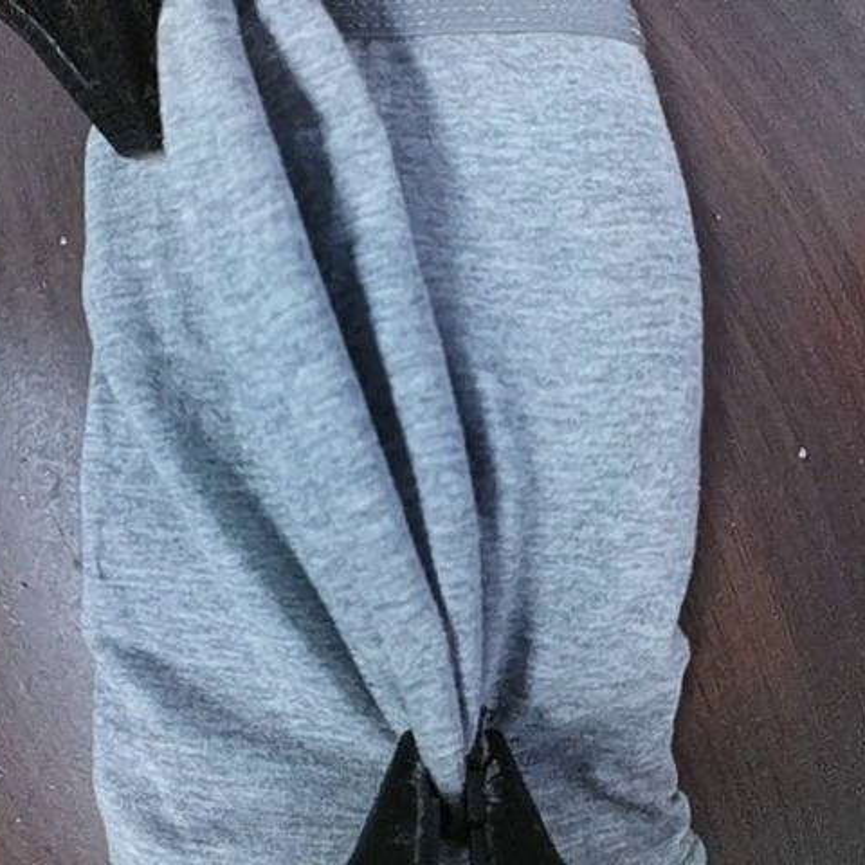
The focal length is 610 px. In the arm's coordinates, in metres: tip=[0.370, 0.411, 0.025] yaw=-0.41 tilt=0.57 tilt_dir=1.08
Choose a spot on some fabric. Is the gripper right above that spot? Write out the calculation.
Fabric: pixel (393, 287)
Where the gripper would land: (454, 756)
Gap right in the image ≈ -0.009 m
Gap up in the image ≈ 0.074 m
Image right, in the arm's axes = (cos(yaw), sin(yaw)) = (cos(-0.41), sin(-0.41)) = (0.917, -0.399)
Image up, in the arm's axes = (-sin(yaw), cos(yaw)) = (0.399, 0.917)
Move = gap right · image right + gap up · image up = -0.009 · (0.917, -0.399) + 0.074 · (0.399, 0.917) = (0.021, 0.071) m
New position = tip + move = (0.370, 0.411) + (0.021, 0.071) = (0.391, 0.482) m
Distance to move = √(0.021² + 0.071²) = 0.074 m
Lined up (within 0.02 m)? 0.074 ≥ 0.02, so no
